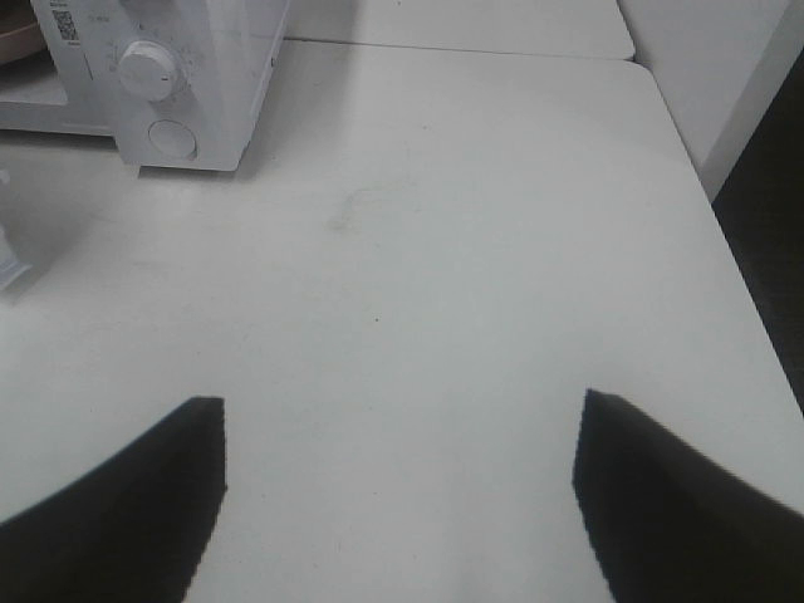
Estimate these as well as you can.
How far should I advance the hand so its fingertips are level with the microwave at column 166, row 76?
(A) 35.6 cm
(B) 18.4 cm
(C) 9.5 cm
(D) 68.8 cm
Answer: (A)
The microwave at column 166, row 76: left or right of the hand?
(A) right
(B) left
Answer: (B)
